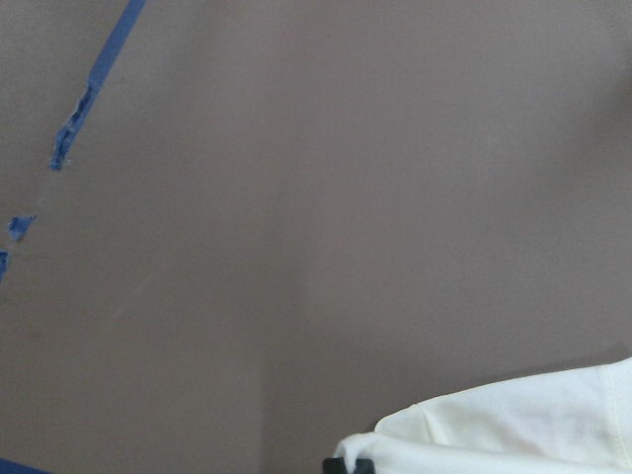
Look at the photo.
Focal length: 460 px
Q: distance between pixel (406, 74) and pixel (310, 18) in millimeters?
roughly 73 millimeters
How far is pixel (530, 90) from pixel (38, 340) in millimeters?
roughly 328 millimeters
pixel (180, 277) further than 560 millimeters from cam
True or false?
false
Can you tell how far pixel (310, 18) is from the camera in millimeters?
roughly 302 millimeters
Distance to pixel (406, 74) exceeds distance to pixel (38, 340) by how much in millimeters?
roughly 73 millimeters
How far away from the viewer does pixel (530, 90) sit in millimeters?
roughly 307 millimeters
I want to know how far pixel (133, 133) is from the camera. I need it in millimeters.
roughly 263 millimeters
